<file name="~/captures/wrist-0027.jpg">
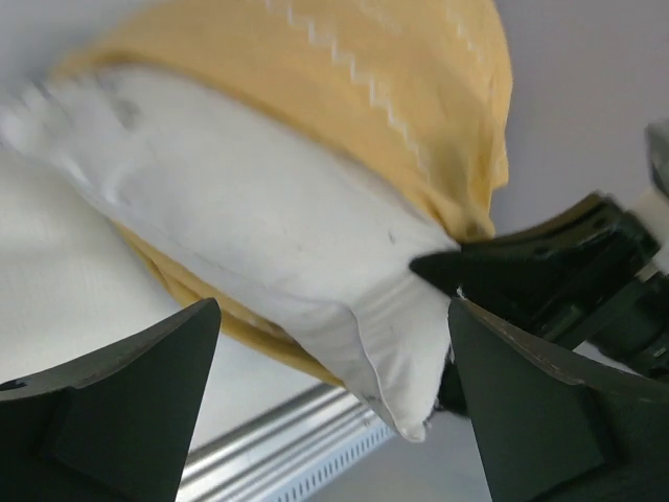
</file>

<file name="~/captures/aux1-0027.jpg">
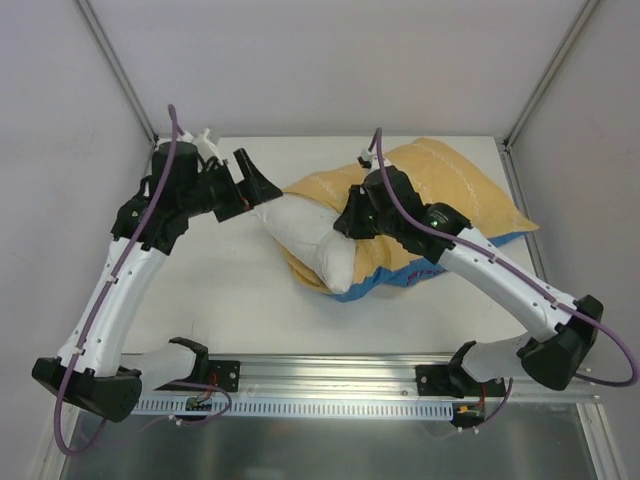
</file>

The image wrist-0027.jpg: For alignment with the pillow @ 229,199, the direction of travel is left.
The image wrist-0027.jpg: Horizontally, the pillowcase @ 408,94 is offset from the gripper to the right.
